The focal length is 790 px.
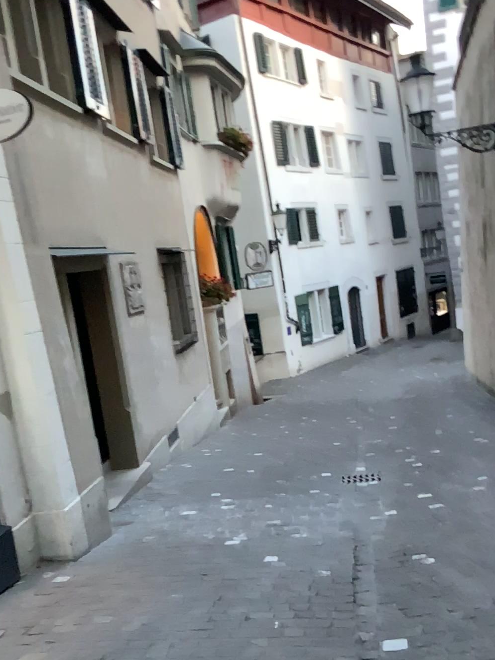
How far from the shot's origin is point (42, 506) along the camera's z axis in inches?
195

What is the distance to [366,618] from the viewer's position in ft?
11.4

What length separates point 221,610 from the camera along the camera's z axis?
12.3 feet

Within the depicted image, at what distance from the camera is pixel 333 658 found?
3.10 meters

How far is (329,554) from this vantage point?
4499 mm

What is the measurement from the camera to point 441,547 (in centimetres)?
433

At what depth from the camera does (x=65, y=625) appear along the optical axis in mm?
3716

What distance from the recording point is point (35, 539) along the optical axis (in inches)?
195

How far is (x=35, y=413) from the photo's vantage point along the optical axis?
4.97 meters
